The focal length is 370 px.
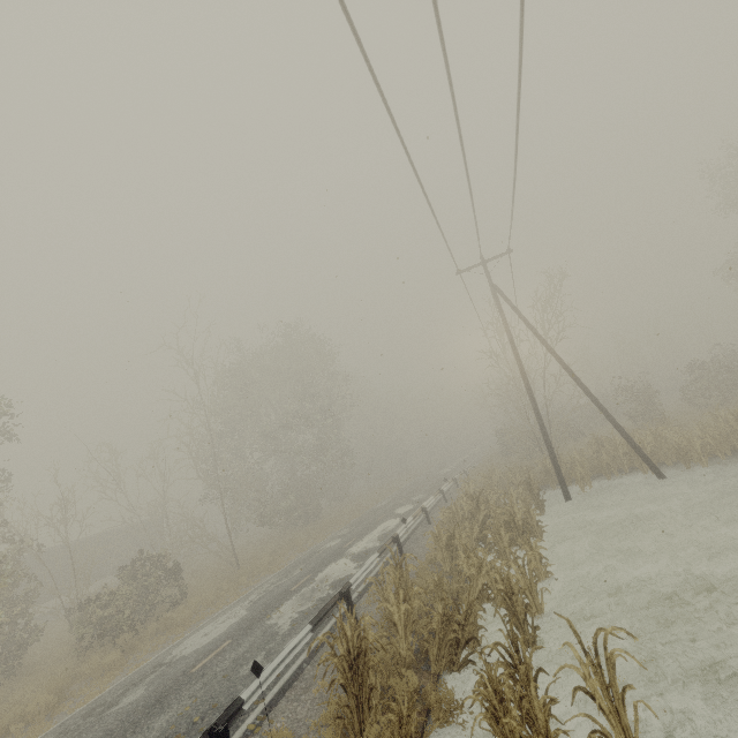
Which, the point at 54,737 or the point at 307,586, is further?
the point at 307,586

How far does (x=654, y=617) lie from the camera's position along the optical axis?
772cm

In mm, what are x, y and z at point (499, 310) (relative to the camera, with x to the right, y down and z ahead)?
(6584, -2929, 18562)

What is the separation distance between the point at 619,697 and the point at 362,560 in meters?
12.5

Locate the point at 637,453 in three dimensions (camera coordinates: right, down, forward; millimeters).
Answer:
(11551, 3652, 15898)

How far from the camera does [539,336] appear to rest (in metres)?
17.8

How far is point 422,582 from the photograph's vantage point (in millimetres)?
11547

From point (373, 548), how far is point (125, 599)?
37.5 ft

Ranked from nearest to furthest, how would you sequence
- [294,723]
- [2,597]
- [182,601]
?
[294,723], [2,597], [182,601]

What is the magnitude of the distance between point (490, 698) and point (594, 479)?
1696cm

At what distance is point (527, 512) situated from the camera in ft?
44.4

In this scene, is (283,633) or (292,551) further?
(292,551)

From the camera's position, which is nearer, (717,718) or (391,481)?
(717,718)

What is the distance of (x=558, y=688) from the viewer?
264 inches

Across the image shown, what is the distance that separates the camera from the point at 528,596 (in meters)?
8.67

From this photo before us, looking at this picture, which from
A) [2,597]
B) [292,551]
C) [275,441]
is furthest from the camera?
[275,441]

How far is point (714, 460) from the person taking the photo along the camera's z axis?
1562cm

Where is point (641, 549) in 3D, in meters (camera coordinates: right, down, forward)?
(7.86, 5.20, 10.64)

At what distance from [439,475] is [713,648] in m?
32.9

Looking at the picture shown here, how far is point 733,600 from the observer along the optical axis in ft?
24.5

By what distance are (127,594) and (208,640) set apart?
7093 mm

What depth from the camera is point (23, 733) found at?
34.8ft
